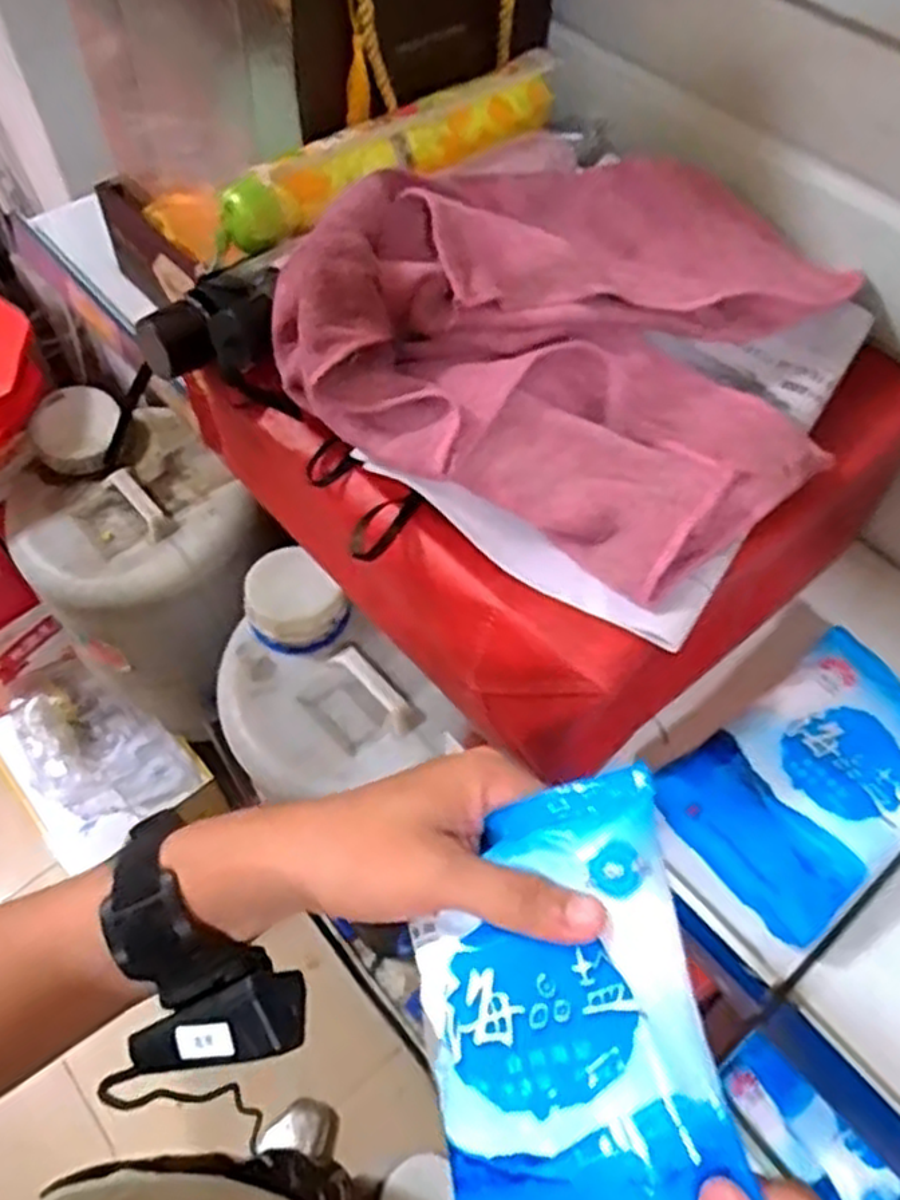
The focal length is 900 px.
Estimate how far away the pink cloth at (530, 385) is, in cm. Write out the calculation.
Edge pixels: (332, 203), (824, 467)
True size ≈ 30.0 cm
Apparent size = √((824 − 332)² + (467 − 203)²) = 558 px
Distance = focal length × true size / apparent size = 900 × 30.0 / 558 = 48.4 cm
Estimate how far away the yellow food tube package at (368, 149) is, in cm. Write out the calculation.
Edge pixels: (168, 240), (550, 93)
True size ≈ 25.0 cm
Apparent size = √((550 − 168)² + (240 − 93)²) = 409 px
Distance = focal length × true size / apparent size = 900 × 25.0 / 409 = 55.0 cm
